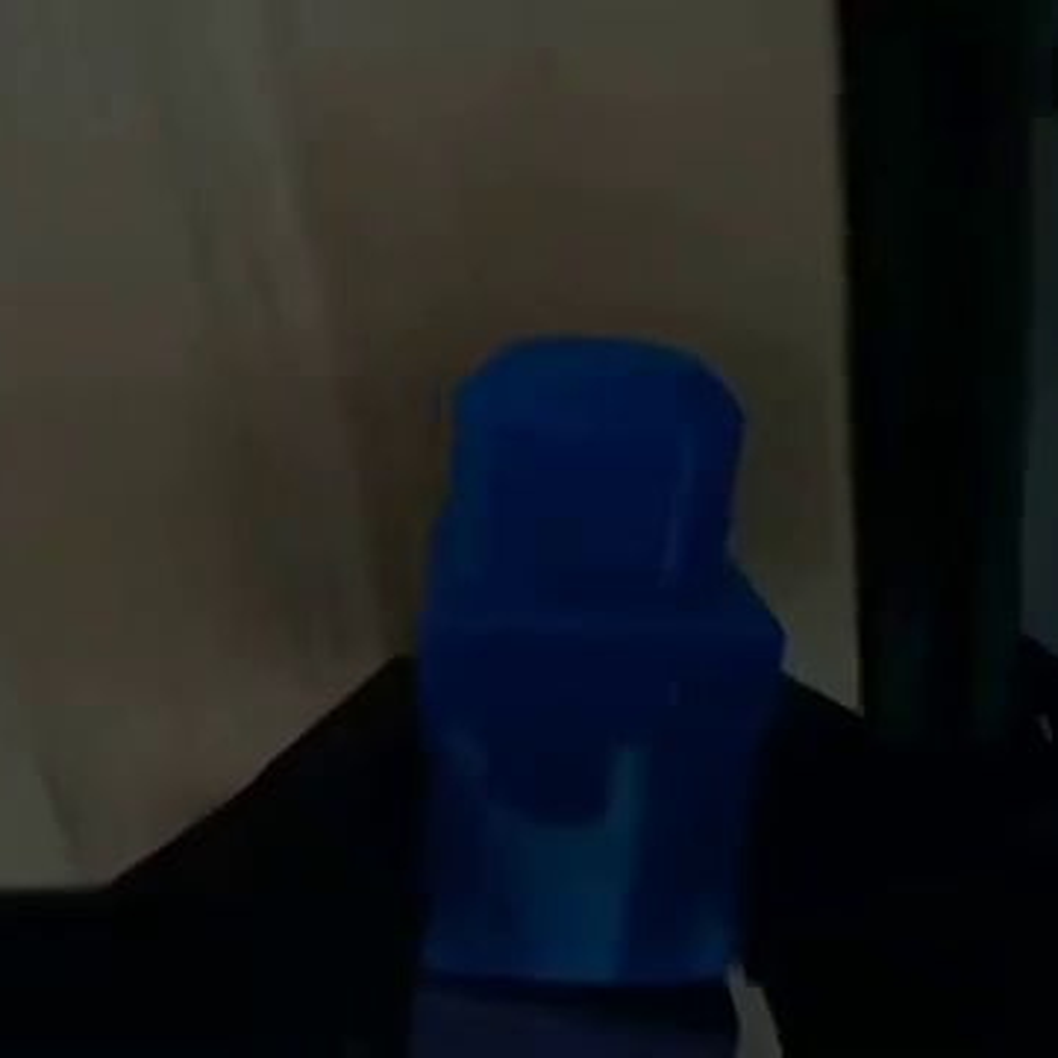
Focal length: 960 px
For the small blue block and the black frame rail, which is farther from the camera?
the black frame rail
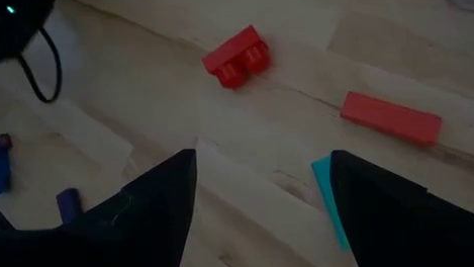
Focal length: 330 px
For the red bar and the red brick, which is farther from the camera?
the red brick
